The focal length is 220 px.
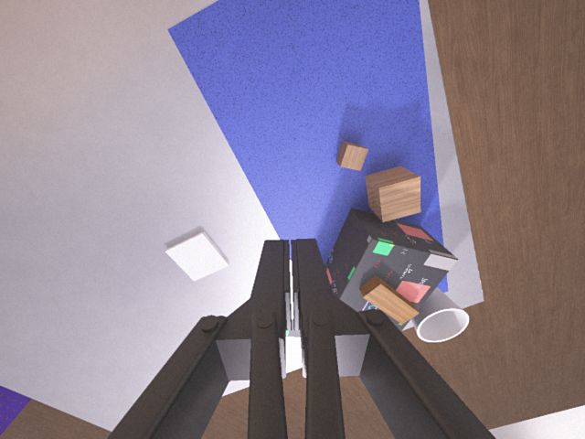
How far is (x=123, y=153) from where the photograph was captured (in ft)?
0.876

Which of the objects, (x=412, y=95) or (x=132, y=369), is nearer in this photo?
(x=412, y=95)

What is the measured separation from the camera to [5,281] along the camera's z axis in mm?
348

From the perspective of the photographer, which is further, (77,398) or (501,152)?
(501,152)

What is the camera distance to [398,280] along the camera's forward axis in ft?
0.896

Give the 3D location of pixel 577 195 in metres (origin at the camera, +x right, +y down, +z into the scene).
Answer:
(1.754, -0.149, 1.351)

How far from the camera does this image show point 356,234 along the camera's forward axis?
0.911 feet

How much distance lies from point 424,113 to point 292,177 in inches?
6.87

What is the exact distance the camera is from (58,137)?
0.256m

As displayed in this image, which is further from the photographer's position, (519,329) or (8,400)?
(519,329)

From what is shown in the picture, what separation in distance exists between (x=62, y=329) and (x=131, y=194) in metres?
0.337

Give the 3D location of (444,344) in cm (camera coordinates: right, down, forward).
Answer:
(140.0, 114.7, 201.6)

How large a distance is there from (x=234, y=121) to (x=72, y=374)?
2.103ft

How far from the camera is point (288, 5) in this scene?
0.692ft

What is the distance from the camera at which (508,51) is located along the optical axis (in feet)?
3.246

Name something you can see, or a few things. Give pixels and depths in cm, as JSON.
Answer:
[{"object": "box", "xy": [387, 260], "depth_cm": 25.7}, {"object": "block", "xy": [388, 300], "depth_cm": 26.8}, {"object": "cube", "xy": [351, 155], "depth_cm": 25.5}, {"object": "tile", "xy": [197, 256], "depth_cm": 33.4}, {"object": "cup", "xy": [441, 321], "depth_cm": 35.0}]

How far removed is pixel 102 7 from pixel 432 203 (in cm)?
43.5

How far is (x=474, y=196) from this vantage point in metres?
1.321
